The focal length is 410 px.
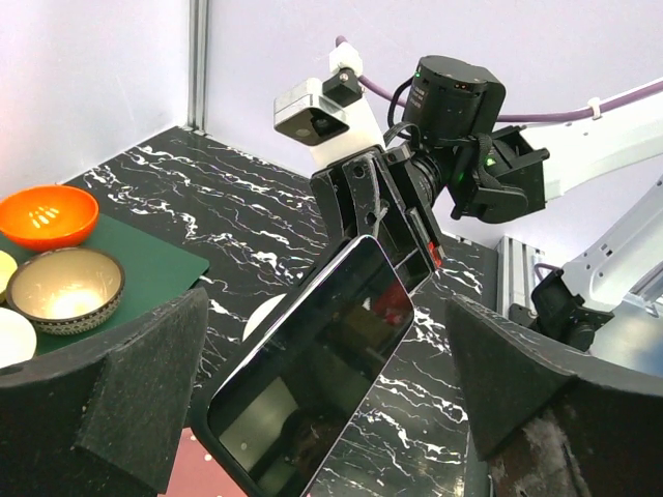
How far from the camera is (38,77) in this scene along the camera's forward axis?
546mm

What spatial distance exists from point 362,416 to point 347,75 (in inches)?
14.89

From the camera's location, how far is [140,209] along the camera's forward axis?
0.647m

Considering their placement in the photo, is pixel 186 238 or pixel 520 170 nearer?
pixel 520 170

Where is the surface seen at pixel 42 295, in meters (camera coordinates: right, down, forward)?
(-0.325, 0.049, 0.447)

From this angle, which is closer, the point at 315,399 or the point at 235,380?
the point at 235,380

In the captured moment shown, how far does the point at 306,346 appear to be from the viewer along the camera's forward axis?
0.201 meters

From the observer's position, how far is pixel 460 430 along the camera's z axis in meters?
0.493

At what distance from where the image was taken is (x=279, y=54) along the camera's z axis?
786mm

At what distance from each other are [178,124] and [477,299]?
0.721 m

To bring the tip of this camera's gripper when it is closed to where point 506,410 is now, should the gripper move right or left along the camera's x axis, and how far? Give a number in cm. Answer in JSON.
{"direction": "right", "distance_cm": 4.5}

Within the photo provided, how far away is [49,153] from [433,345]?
0.647m

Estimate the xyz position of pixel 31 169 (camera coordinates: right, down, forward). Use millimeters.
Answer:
(-448, -123, 593)

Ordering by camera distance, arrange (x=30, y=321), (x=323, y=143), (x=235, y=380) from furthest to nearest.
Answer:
(x=30, y=321) > (x=323, y=143) > (x=235, y=380)

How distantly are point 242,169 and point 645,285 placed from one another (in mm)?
836

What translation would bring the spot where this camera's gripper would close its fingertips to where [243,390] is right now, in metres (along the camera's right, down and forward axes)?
(-0.037, 0.041, 0.026)

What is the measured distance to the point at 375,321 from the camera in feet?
0.787

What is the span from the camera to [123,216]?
2.053ft

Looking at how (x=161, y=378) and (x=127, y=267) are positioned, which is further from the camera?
(x=127, y=267)

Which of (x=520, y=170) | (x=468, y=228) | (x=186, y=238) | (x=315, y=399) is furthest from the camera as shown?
(x=468, y=228)

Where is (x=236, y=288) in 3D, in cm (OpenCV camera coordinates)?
(-13.7, 5.1, 57.4)

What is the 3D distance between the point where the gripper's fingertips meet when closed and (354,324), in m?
0.083

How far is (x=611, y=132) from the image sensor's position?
341mm

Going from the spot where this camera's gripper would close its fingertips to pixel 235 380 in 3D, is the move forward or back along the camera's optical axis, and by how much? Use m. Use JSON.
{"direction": "forward", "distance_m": 0.024}

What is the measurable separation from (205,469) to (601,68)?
0.785m

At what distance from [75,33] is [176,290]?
15.58 inches

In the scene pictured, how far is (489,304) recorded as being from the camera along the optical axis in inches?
27.46
